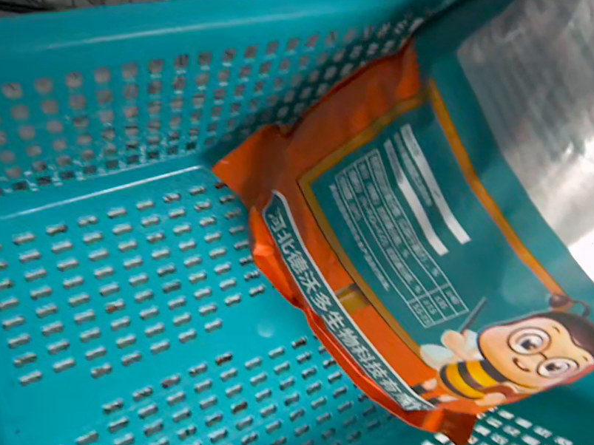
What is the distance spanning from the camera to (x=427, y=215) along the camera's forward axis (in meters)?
0.198

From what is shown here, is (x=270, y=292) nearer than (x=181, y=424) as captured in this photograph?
No

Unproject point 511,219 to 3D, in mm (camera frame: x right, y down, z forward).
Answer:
(79, -1, 180)

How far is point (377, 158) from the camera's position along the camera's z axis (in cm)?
20.8

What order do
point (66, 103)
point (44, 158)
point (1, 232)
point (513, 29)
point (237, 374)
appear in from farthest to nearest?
point (237, 374) > point (1, 232) > point (44, 158) > point (66, 103) > point (513, 29)

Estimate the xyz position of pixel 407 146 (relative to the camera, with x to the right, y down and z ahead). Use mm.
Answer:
(45, -28, 199)

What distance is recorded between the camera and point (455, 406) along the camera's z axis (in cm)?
24.8

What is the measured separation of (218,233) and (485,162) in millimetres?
163

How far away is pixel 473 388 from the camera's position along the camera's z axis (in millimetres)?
231

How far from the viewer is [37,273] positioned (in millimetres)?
257

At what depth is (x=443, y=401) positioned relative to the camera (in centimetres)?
24.7

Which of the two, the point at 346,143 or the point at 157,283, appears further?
the point at 157,283

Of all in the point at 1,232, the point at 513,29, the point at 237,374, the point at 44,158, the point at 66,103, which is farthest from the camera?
the point at 237,374

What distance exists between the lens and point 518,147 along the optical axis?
0.568 ft

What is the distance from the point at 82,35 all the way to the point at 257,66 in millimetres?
76

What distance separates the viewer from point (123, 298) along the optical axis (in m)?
0.268

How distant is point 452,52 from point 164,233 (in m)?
0.175

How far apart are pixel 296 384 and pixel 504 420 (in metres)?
0.128

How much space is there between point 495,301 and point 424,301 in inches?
1.16

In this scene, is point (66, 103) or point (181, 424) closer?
point (66, 103)

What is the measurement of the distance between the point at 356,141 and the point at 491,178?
0.060 m

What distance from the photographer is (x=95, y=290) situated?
0.265 metres

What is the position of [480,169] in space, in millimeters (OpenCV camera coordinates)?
(68, -18, 182)
